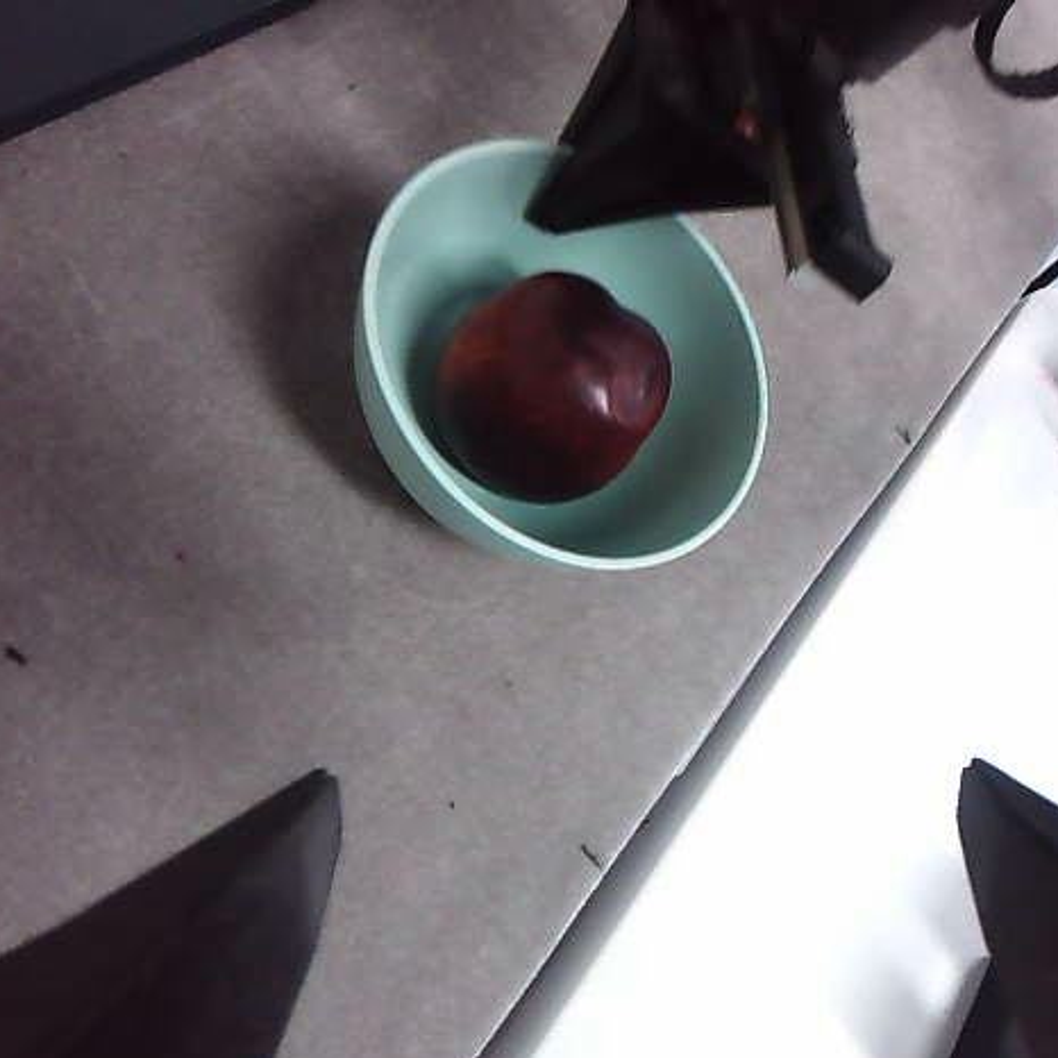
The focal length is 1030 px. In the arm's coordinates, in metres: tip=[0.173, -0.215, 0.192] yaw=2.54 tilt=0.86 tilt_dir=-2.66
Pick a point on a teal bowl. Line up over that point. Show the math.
Teal bowl: pixel (457, 239)
Going straight down, the gripper lands at: (337, 883)
Offset right in the image ≈ 0.008 m
Offset up in the image ≈ 0.179 m
Image right, in the arm's axes = (cos(yaw), sin(yaw)) = (cos(2.54), sin(2.54)) = (-0.824, 0.566)
Image up, in the arm's axes = (-sin(yaw), cos(yaw)) = (-0.566, -0.824)
Move = offset right × image right + offset up × image up = 0.008 × (-0.824, 0.566) + 0.179 × (-0.566, -0.824) = (-0.108, -0.143) m
New position = tip + move = (0.173, -0.215) + (-0.108, -0.143) = (0.065, -0.358) m
Length of the move = √((-0.108)² + (-0.143)²) = 0.179 m
Lined up before the move (within 0.02 m)? 0.179 ≥ 0.02, so no
